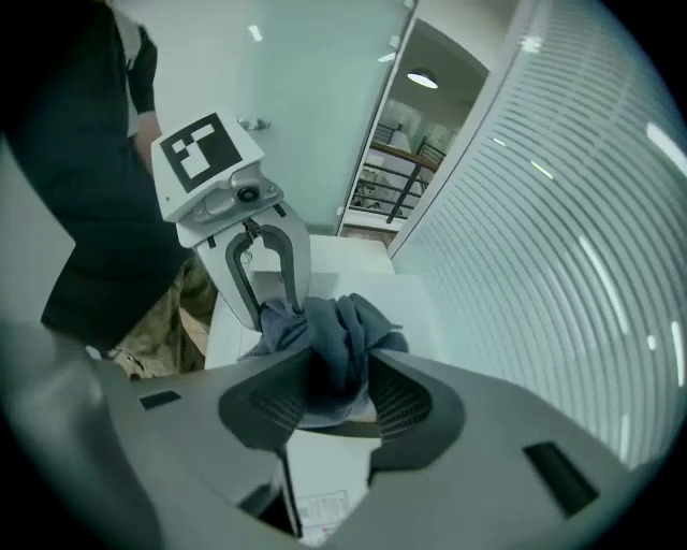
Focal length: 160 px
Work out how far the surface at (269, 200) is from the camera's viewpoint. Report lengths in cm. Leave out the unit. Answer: 13.4
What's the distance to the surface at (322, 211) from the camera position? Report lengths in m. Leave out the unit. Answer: 1.413
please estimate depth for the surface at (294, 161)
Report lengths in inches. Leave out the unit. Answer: 39.2
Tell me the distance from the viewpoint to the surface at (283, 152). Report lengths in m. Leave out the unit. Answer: 0.920
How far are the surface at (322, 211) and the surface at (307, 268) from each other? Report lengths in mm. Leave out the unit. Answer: 1378
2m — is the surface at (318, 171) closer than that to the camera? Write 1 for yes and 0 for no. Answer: 1
